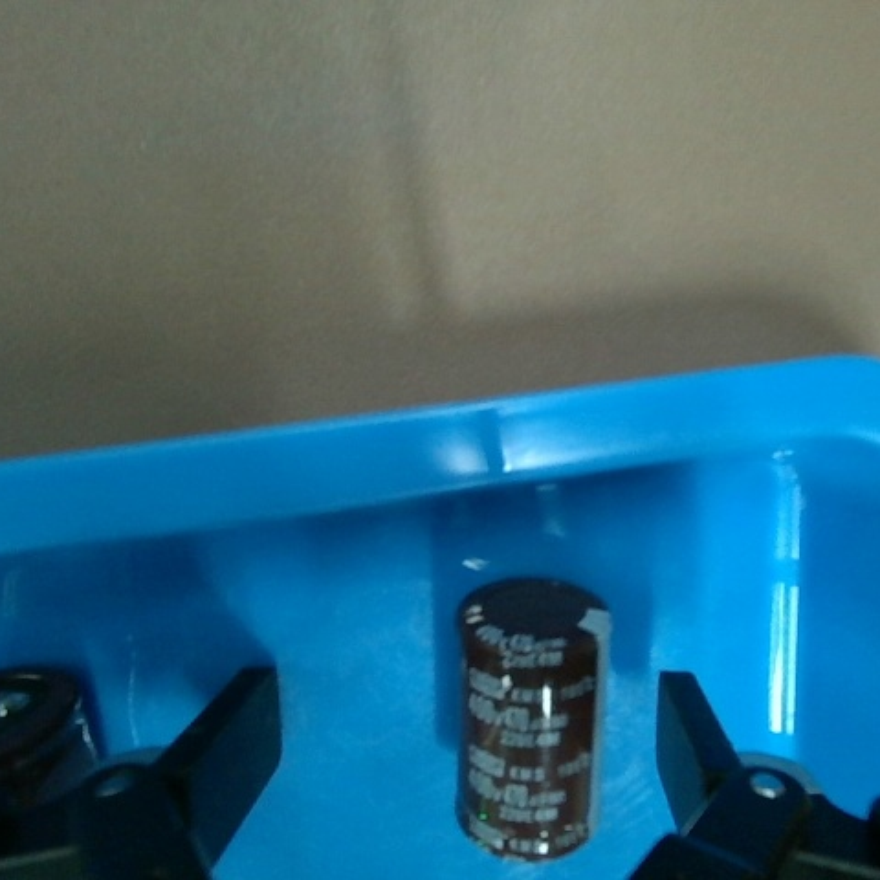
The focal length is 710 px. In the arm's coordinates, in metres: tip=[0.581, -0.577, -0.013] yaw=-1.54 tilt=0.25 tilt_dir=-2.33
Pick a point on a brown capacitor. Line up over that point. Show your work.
Brown capacitor: pixel (528, 714)
Where the gripper would land: (467, 716)
Error right in the picture ≈ 0.008 m
Error up in the picture ≈ 0.024 m
Picture right, in the arm's axes = (cos(yaw), sin(yaw)) = (cos(-1.54), sin(-1.54)) = (0.031, -1.000)
Picture up, in the arm's axes = (-sin(yaw), cos(yaw)) = (1.000, 0.031)
Move = error right * picture right + error up * picture up = 0.008 * (0.031, -1.000) + 0.024 * (1.000, 0.031) = (0.024, -0.007) m
Goal = tip + move = (0.581, -0.577) + (0.024, -0.007) = (0.605, -0.584) m
Distance to move = sqrt(0.024^2 + (-0.007)^2) = 0.025 m
Lined up to begin with (within 0.02 m)? 0.025 >= 0.02, so no
